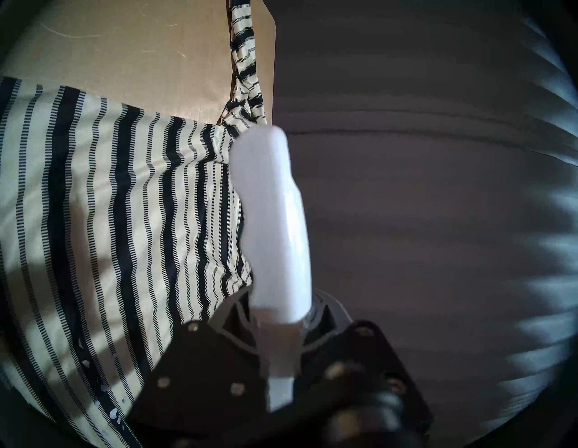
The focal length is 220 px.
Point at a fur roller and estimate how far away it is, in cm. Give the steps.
Position in the image: (275, 219)
Endpoints: (252, 269), (310, 261)
Size in pixels = sqrt((310 - 252)^2 + (269 - 261)^2) = 59 px
True size: about 2.3 cm
Depth = focal length * true size / size in pixels = 220 * 2.3 / 59 = 8.6 cm
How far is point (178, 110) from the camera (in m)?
0.226
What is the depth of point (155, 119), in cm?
19.4
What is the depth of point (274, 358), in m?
0.088
